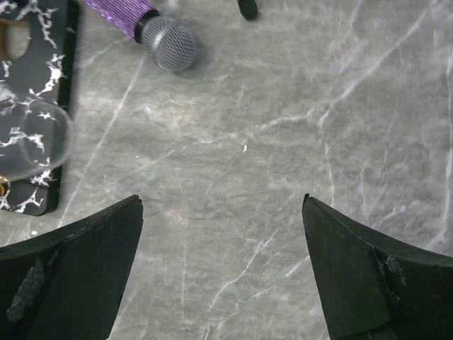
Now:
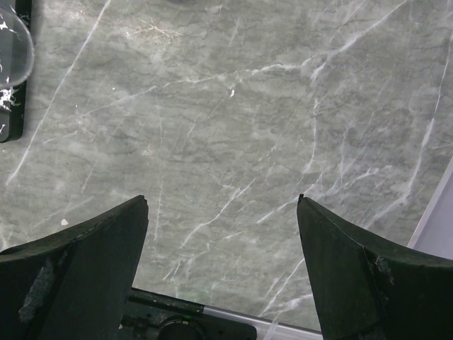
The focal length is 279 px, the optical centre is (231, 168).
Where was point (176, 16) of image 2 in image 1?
[188, 89]
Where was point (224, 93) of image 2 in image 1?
[237, 149]
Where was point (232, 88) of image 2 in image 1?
[244, 144]
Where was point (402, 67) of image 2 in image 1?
[405, 104]
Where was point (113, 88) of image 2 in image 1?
[136, 156]
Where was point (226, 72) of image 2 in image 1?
[237, 130]
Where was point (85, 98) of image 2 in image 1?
[113, 168]
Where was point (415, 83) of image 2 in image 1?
[423, 117]
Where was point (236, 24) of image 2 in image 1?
[241, 88]
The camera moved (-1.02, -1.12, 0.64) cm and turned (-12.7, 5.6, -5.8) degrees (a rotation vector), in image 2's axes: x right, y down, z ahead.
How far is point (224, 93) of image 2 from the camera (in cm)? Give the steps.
Match in image 1: (237, 149)
Lens distortion: small
Corrected for the turn = (237, 149) rotated by (12.7, -5.6, 5.8) degrees = (215, 84)
Disparity in x = 215 - 224 = -9 px, too small to triangulate
Depth by eye ≈ 30.1 cm
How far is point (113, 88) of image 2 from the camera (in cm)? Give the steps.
Match in image 1: (136, 156)
Lens distortion: small
Corrected for the turn = (136, 156) rotated by (12.7, -5.6, 5.8) degrees = (105, 79)
Disparity in y = 79 - 88 = -9 px, too small to triangulate
Depth by eye ≈ 30.2 cm
